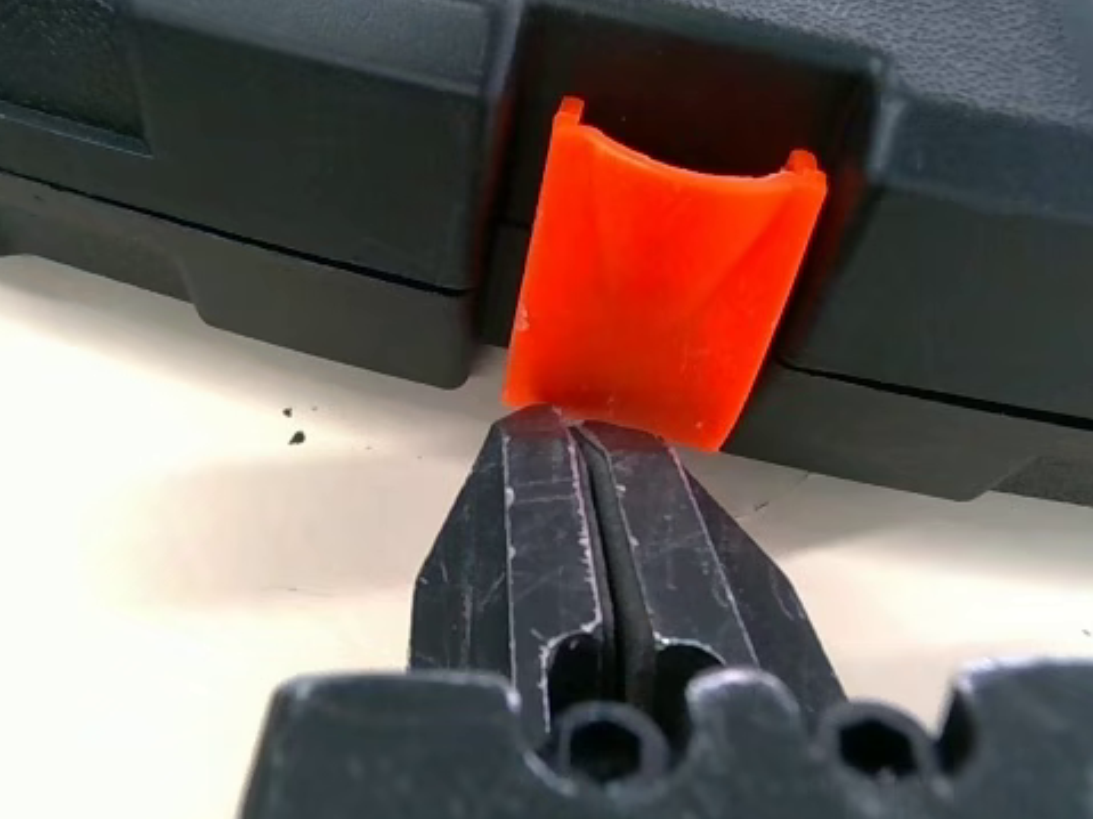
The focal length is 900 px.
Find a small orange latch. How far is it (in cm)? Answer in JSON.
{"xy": [665, 284], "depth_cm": 8.8}
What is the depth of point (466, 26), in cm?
8.0
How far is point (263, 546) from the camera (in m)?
0.113
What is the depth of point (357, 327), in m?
0.116
